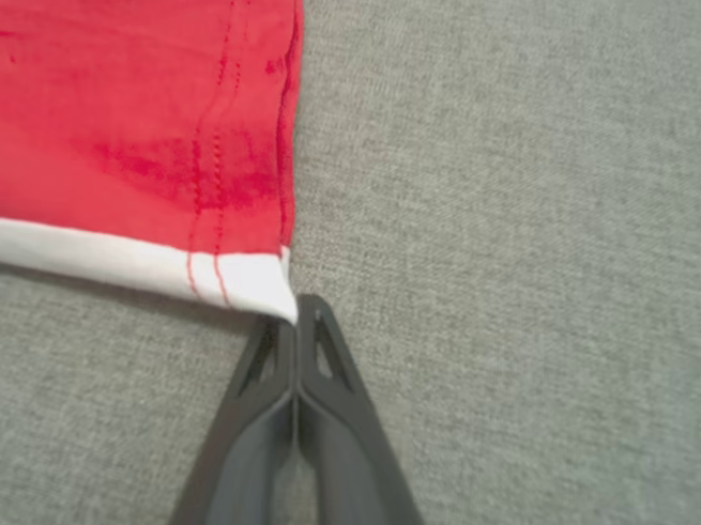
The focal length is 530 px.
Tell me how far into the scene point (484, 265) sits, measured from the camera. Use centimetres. 11.7
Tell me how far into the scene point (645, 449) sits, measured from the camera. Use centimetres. 10.1
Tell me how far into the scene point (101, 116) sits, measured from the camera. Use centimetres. 12.1
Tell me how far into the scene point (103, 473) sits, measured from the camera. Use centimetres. 8.6
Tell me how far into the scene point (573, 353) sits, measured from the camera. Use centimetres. 10.9
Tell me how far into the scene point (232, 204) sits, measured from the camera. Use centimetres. 11.2
